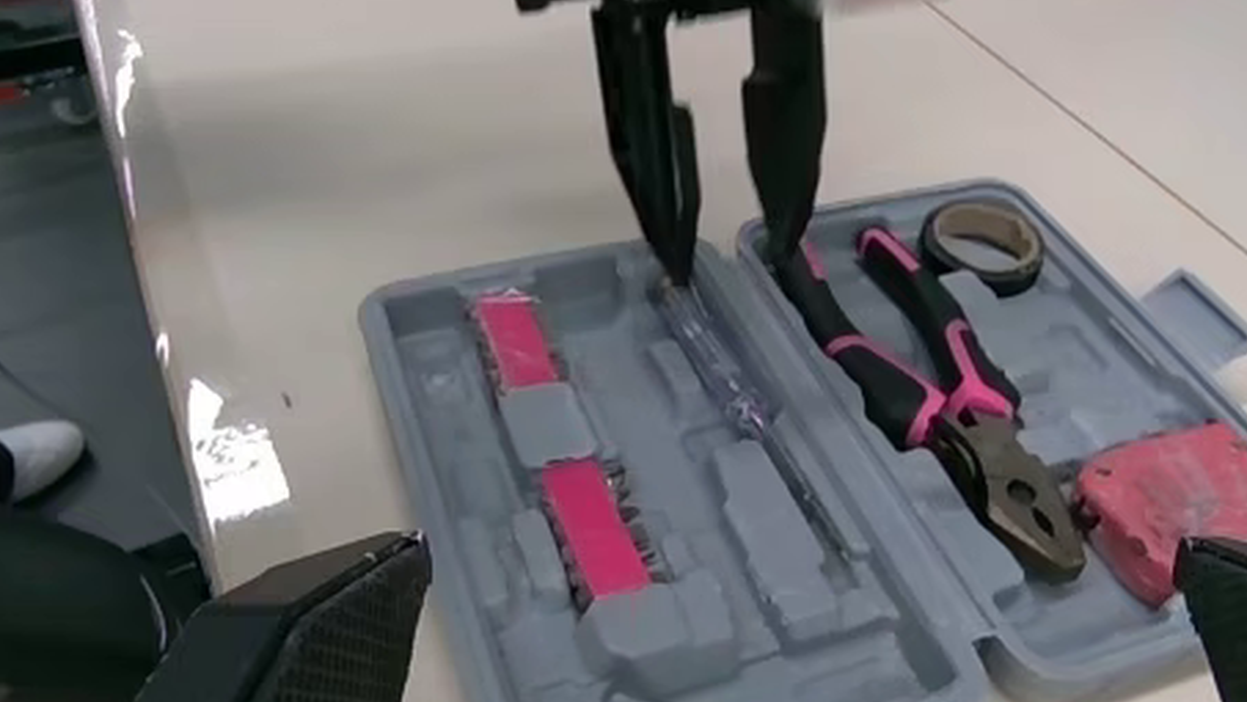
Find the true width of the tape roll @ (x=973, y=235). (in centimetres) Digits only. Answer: 4.4
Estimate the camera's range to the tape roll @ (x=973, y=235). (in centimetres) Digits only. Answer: 40.1
